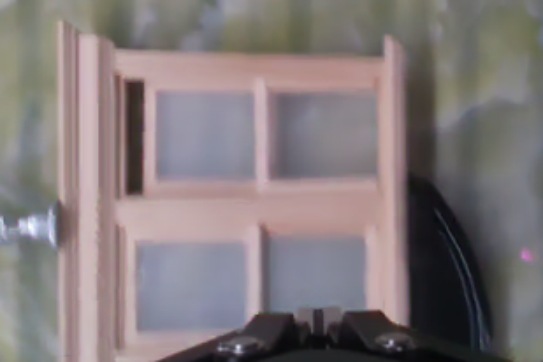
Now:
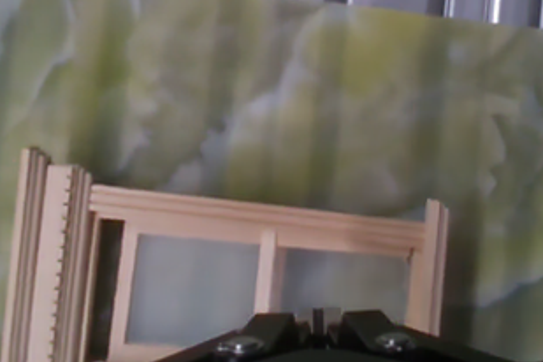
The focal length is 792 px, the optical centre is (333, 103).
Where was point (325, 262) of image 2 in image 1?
[310, 105]
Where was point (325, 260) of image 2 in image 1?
[310, 103]
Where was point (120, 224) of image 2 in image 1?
[140, 83]
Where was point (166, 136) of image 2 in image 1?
[169, 13]
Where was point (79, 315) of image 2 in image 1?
[116, 156]
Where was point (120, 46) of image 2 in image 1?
out of view
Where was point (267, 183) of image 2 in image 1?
[256, 45]
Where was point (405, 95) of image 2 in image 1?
out of view
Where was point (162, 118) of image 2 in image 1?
out of view
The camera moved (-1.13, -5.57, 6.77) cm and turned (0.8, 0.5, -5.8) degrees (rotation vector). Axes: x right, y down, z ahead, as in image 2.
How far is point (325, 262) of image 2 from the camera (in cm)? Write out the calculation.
In image 1: (310, 105)
Lens distortion: small
Without the rotation = (310, 105) rotated by (-0.8, -0.5, 5.8) degrees = (302, 113)
Parallax in y = 113 − 262 = -149 px
Pixels from centre = 113 − 103 = 10 px
Depth = (focal length × move down − pixels from centre × move ahead) ÷ parallax = (792 × (-5.57) − 10 × 6.77) ÷ (-149) = (-4411.44 − 67.7) ÷ (-149) = -4479.14 ÷ (-149) = 30.1 cm
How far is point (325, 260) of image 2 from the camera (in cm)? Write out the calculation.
In image 1: (310, 103)
Lens distortion: small
Without the rotation = (310, 103) rotated by (-0.8, -0.5, 5.8) degrees = (303, 111)
Parallax in y = 111 − 260 = -149 px
Pixels from centre = 111 − 103 = 8 px
Depth = (focal length × move down − pixels from centre × move ahead) ÷ parallax = (792 × (-5.57) − 8 × 6.77) ÷ (-149) = (-4411.44 − 54.16) ÷ (-149) = -4465.6 ÷ (-149) = 30.0 cm
